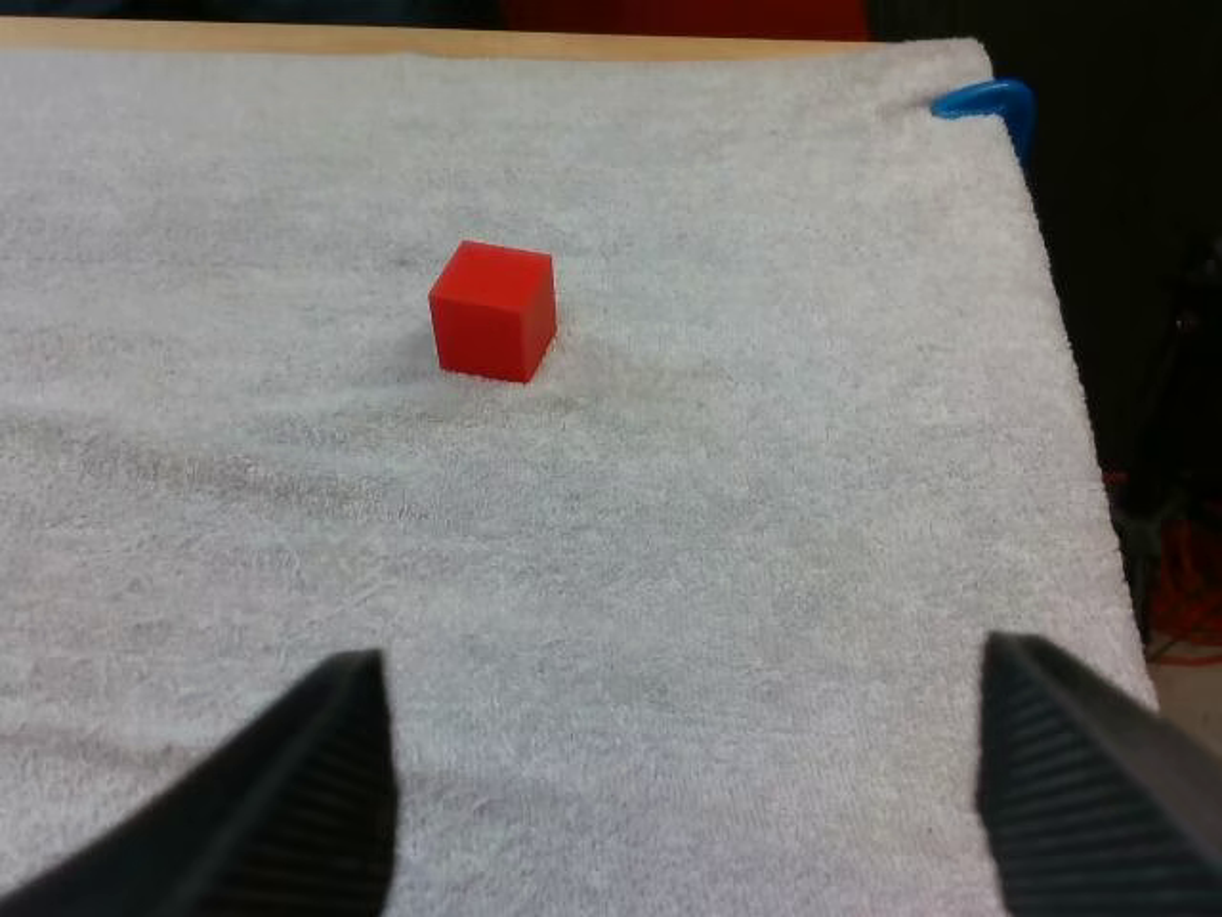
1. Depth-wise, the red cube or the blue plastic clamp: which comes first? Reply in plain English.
The red cube is in front.
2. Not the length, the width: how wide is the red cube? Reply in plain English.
5.4cm wide.
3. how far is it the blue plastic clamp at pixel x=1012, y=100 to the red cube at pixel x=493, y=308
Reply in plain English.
The distance is about 34.6cm.
